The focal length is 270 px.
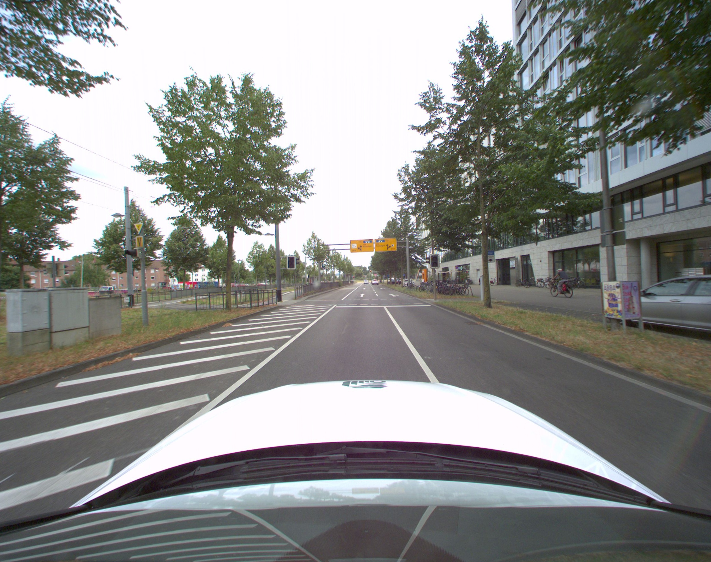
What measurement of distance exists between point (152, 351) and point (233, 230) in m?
6.51

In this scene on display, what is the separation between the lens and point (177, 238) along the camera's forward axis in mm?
41300

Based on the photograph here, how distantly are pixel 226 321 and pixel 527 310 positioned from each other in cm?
1157

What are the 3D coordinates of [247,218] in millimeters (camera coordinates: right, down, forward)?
(-6108, -3243, 14350)

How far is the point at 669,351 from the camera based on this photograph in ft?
15.3

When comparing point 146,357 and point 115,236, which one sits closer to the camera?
point 146,357

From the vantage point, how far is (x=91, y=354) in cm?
518

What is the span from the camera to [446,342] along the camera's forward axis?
6.42 m

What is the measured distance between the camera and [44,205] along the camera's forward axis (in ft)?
43.5

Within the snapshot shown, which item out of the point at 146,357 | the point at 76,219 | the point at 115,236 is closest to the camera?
the point at 146,357

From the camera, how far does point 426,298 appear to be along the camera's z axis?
20084mm

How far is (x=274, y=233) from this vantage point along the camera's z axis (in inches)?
755

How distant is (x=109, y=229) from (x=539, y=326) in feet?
144

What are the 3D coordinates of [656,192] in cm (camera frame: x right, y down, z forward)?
(2092, -606, 1881)

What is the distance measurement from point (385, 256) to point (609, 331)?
42029mm

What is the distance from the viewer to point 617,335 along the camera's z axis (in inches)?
233

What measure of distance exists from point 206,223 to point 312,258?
21.1 meters

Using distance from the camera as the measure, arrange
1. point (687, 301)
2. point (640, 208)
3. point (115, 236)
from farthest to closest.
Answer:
1. point (115, 236)
2. point (640, 208)
3. point (687, 301)

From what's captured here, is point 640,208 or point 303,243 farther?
point 303,243

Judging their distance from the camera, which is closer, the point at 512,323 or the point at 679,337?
the point at 679,337

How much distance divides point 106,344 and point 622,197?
2896 centimetres

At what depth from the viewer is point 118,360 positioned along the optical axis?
17.3 ft

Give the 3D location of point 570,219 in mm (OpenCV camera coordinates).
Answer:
(21349, -5995, 27091)
